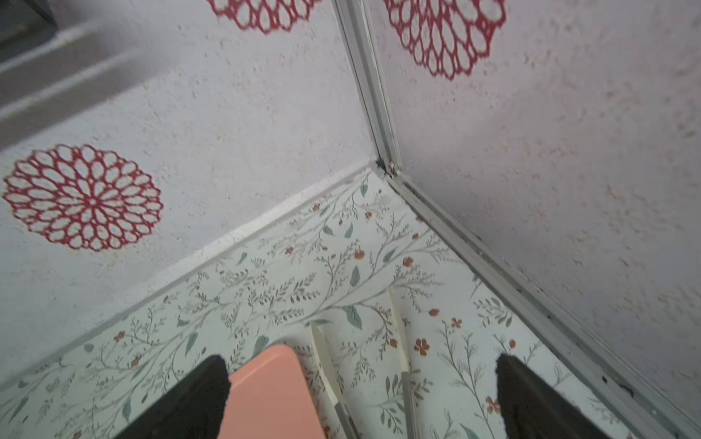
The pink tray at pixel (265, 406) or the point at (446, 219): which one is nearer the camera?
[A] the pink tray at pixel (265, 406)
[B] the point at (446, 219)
[A]
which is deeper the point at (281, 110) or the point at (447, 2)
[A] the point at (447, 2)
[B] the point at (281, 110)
[B]
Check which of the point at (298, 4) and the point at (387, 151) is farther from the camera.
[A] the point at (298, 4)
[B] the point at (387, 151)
[B]
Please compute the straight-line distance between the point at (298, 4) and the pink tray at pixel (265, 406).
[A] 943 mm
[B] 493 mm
[B]
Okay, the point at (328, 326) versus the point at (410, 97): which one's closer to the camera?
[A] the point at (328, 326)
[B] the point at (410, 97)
[A]
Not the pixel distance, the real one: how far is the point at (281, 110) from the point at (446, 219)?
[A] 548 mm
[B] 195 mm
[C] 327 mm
[C]
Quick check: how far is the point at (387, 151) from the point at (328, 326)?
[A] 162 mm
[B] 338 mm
[B]
